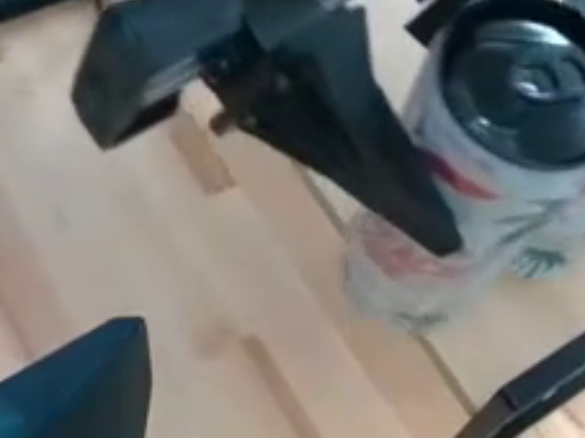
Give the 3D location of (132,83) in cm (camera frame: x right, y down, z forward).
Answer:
(-3.7, -3.2, 20.2)

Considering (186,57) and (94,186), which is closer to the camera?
(186,57)

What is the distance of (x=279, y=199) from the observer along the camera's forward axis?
1.865 ft

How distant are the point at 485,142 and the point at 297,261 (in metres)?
0.34

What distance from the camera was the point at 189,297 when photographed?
0.53 m

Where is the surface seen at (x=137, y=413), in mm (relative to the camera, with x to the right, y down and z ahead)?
(-18, 23, 102)

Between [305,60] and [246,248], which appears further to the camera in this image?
[246,248]

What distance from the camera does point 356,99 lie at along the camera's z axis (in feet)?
0.76

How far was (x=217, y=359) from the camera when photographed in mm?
508

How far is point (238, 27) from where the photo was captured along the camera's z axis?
21.0 cm

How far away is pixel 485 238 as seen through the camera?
0.835 ft

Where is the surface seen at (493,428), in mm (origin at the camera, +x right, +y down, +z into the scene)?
(82, 86, 339)

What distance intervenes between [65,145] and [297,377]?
224mm

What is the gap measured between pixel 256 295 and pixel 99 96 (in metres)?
0.32

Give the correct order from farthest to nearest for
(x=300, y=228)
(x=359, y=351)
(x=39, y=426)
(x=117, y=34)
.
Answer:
(x=300, y=228)
(x=359, y=351)
(x=117, y=34)
(x=39, y=426)

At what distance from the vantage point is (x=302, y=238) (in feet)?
1.82

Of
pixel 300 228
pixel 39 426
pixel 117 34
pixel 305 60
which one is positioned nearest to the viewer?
pixel 39 426

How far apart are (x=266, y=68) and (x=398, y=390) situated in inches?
12.74

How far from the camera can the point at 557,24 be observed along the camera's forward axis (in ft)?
0.77

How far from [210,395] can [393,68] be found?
8.56 inches

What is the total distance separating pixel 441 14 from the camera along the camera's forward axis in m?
0.29

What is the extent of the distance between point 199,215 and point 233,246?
0.104ft
